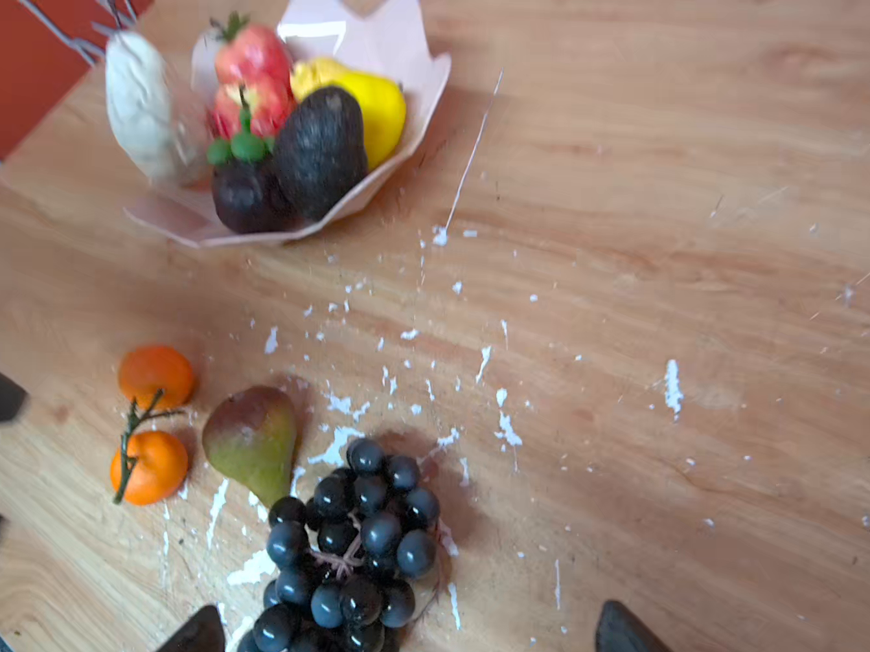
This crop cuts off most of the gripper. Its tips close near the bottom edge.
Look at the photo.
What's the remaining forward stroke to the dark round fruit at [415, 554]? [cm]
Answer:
7.6
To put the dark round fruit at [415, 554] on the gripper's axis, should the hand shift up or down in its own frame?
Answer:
down
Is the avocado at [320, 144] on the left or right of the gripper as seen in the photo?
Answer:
left
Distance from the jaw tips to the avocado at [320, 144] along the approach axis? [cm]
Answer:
21.6
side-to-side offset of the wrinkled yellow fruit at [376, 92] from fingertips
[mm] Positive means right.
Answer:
-28
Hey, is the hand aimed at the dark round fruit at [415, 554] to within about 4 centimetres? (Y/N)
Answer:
N
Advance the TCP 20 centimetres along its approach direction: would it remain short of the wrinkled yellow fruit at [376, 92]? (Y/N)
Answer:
Y
